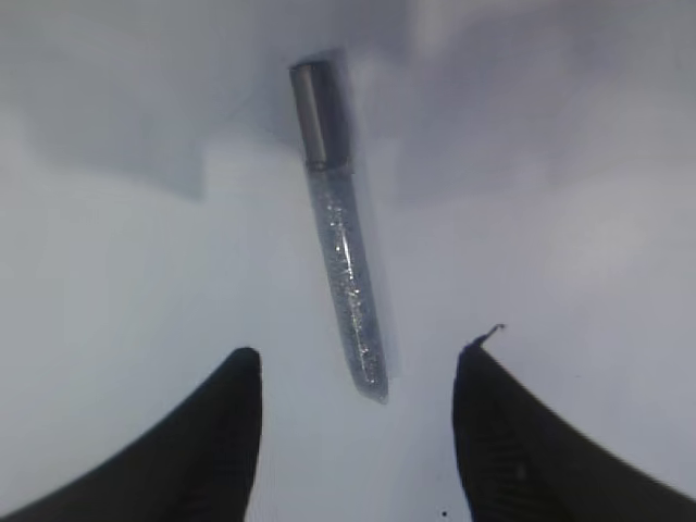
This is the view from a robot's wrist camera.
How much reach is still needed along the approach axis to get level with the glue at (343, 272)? Approximately 7.1 cm
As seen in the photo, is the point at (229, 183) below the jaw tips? No
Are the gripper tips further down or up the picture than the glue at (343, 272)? Down
